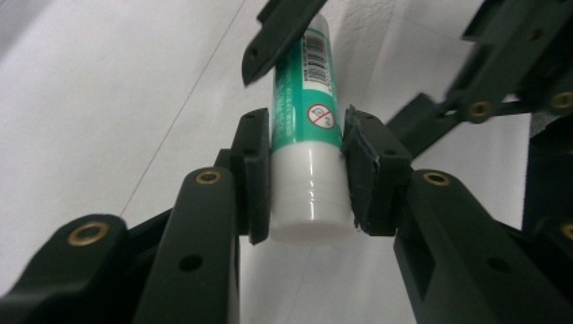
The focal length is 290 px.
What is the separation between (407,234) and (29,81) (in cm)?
19.5

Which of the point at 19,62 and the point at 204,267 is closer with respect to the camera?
the point at 204,267

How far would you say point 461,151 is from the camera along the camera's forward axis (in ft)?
0.57

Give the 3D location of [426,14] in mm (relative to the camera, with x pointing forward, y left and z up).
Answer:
(203, -98, 103)

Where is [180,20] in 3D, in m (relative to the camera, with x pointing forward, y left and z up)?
(0.177, 0.064, 0.086)

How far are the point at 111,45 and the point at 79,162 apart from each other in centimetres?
7.0

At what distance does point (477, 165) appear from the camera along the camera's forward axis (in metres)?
0.17

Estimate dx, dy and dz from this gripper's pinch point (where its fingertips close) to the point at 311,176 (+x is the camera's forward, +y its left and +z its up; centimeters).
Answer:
(-3.0, -0.2, -0.8)

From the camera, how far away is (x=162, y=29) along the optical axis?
0.17m

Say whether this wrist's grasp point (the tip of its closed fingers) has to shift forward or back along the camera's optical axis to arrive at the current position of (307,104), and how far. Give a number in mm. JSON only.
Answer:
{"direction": "back", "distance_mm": 20}

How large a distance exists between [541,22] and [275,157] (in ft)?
0.28

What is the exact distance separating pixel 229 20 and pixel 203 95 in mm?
54

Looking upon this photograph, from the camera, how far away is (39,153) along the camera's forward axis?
144 millimetres

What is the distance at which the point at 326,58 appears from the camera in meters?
0.10

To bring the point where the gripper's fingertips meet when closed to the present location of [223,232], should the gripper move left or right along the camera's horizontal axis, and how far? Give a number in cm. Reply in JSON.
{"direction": "left", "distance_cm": 1.7}

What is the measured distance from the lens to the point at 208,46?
0.570ft

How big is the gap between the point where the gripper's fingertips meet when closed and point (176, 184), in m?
0.07

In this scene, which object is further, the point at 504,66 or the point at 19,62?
the point at 19,62

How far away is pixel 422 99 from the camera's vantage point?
105mm

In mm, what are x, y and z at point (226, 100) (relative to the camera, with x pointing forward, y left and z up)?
(165, 34, 35)

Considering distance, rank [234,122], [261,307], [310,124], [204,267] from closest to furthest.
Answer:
[204,267]
[310,124]
[261,307]
[234,122]

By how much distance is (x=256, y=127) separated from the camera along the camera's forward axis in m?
0.09

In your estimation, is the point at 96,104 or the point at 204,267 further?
the point at 96,104

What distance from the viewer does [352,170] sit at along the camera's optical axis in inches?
3.25

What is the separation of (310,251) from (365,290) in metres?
0.03

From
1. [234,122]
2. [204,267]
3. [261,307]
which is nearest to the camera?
[204,267]

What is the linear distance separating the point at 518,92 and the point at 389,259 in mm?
94
